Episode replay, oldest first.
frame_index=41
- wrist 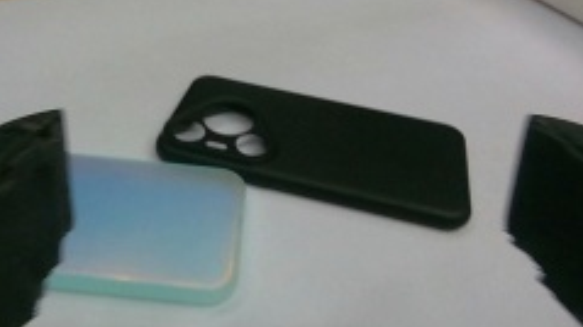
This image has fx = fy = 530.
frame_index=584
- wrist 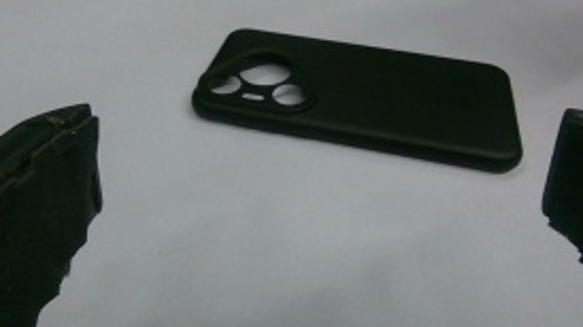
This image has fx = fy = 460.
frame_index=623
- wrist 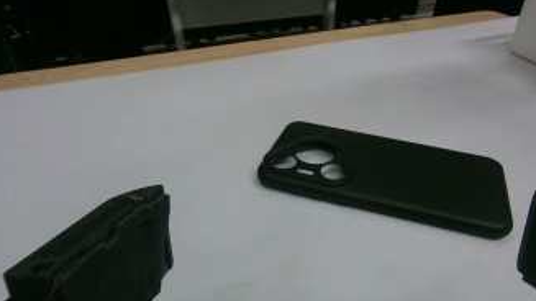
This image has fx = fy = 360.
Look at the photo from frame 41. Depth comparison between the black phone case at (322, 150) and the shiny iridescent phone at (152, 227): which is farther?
the black phone case
